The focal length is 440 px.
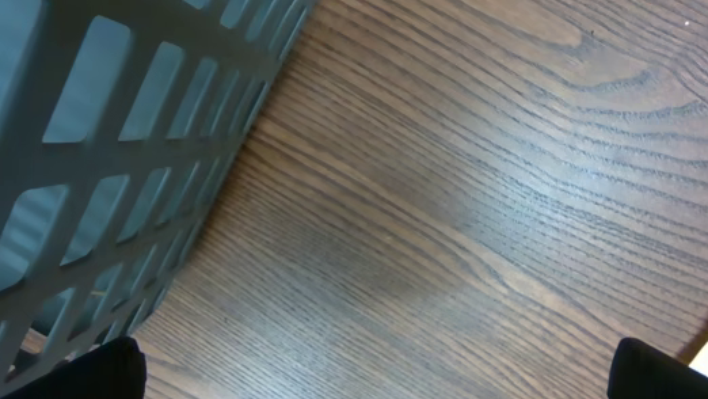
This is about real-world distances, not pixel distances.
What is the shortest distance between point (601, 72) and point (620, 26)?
0.025m

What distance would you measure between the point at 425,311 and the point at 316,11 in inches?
7.03

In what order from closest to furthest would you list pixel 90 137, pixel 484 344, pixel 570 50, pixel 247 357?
1. pixel 90 137
2. pixel 570 50
3. pixel 484 344
4. pixel 247 357

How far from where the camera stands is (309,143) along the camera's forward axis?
251 mm

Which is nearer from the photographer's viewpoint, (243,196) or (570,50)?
(570,50)

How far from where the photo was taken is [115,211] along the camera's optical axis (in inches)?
5.09

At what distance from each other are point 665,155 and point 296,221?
204 mm

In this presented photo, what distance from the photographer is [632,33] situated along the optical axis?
8.72 inches

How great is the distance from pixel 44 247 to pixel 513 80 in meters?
0.216

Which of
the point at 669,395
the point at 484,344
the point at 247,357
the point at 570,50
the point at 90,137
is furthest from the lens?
the point at 247,357

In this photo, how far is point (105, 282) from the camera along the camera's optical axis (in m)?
0.155

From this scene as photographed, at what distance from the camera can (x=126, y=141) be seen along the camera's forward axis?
4.54 inches

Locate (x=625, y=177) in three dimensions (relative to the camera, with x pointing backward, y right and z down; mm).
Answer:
(-229, 146, -12)

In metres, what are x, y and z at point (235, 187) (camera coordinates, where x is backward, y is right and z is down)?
(-0.260, -0.069, -0.007)

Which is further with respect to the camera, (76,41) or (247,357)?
(247,357)

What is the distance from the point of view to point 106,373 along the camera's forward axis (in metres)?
0.084

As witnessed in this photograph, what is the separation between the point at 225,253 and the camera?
0.870 ft

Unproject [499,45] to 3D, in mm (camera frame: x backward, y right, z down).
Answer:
(-231, 77, -82)

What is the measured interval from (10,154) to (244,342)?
0.214 metres

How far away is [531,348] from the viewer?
24.6 centimetres

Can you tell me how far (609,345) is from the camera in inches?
9.44

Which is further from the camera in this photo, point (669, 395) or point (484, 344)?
point (484, 344)

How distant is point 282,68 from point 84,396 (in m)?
0.202
